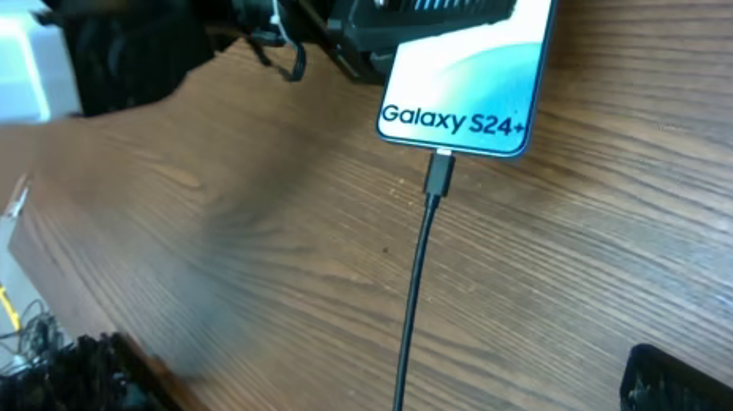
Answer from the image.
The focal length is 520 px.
If I'm looking through this camera, how far away is the spot at pixel (331,209)? [centimeters] Leave out the unit.
43.4

Has the spot at pixel (94,304) got more than 50 cm of space between it and the camera? Yes or no?
Yes

Checking: how far is the spot at pixel (262,395) from my camera right now? [centimeters] Leave out the unit.
45.0

distance camera the spot at pixel (168,49)
[centimeters] Leave out the unit.
28.0

Which is the more faraway one, the spot at pixel (249,136) or the spot at pixel (325,241)?
spot at pixel (249,136)

What's the as-the-crow-flies distance from the spot at pixel (193,359) to the spot at pixel (249,136)? [centimeters] Leave out the unit.
22.8

what depth is the spot at pixel (193,359) at
[centimeters] Leave out the unit.
51.7

